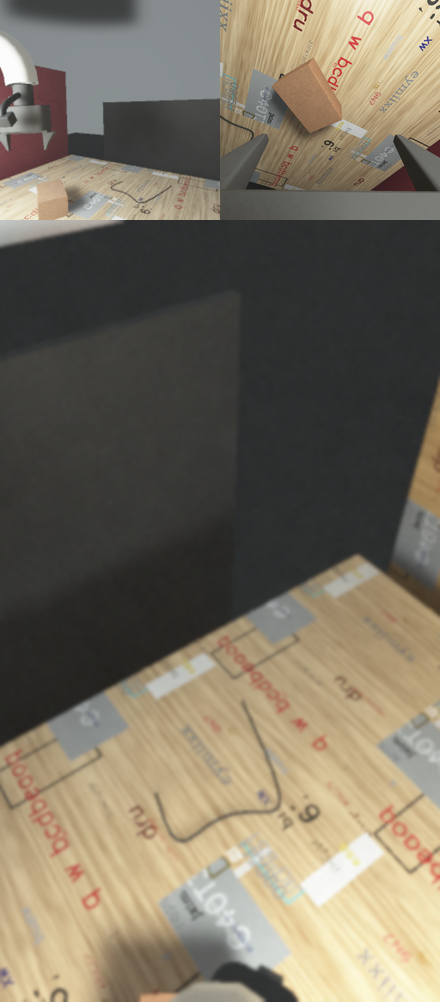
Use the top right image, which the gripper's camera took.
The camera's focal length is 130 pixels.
Depth of the surface at (x=403, y=96) from the viewer?
A. 5.8 cm
B. 25.2 cm
C. 2.8 cm
D. 12.1 cm
B
What distance separates the box near (x=309, y=96) from the surface at (x=241, y=61)?
A. 29.6 cm
B. 62.1 cm
C. 14.1 cm
D. 130.5 cm
C
Depth to the box near (x=309, y=96), please.
A. 20.4 cm
B. 32.6 cm
A
How much depth separates the surface at (x=411, y=95) from the surface at (x=225, y=130)?
A. 27.3 cm
B. 6.5 cm
C. 3.2 cm
D. 13.4 cm
B
Please tell me the depth of the surface at (x=281, y=80) as seen from the camera.
A. 38.0 cm
B. 19.2 cm
B
Does the surface at (x=324, y=27) or the surface at (x=241, y=61) sit farther from the camera?
A. the surface at (x=324, y=27)
B. the surface at (x=241, y=61)
B
How far does the camera sit from the surface at (x=396, y=30)?
A. 19.8 cm
B. 34.7 cm
A
